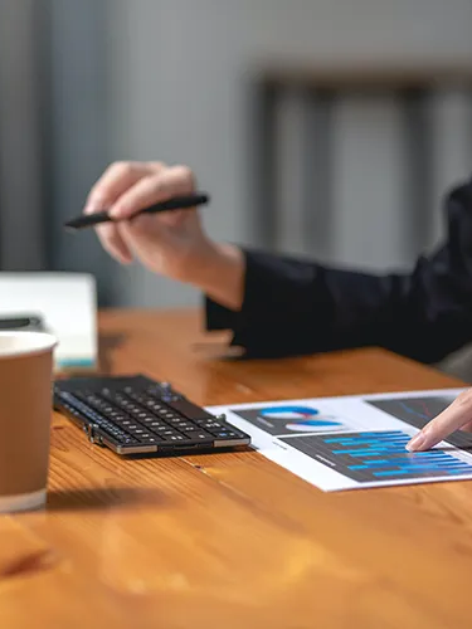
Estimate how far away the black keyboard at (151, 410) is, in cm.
153.2
